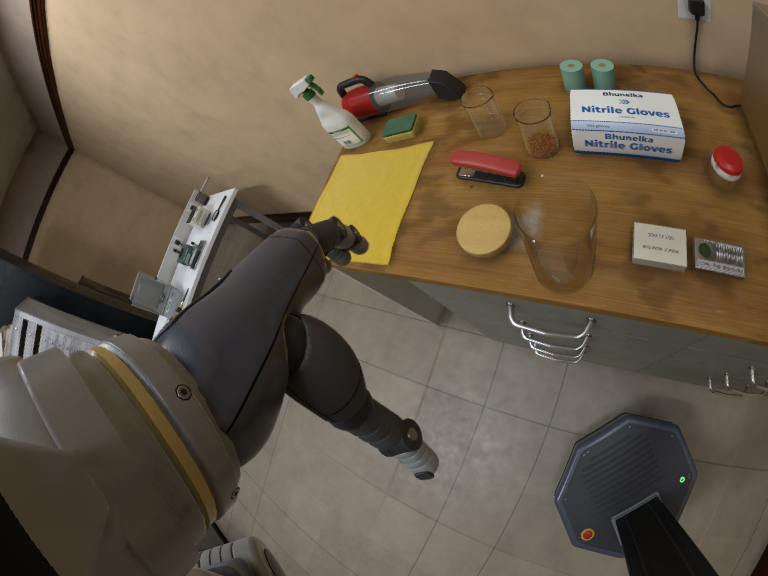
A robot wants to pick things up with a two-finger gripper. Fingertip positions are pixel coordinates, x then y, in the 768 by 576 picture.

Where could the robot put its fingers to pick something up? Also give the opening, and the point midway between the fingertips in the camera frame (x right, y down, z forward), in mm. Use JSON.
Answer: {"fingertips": [[706, 156], [743, 183]], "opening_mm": 81, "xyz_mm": [556, -193, 252]}

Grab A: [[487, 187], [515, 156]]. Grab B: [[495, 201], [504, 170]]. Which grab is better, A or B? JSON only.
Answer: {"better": "A", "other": "finger_hits_object"}

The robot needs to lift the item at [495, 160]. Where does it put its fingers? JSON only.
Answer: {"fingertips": [[484, 186], [494, 153]]}

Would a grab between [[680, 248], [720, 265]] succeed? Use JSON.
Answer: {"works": false, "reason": "finger_hits_object"}

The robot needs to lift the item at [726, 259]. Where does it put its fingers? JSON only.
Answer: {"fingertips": [[716, 238], [719, 282]]}

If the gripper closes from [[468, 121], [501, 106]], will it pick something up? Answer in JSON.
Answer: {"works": true}

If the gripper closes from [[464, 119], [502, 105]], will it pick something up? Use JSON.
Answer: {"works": true}

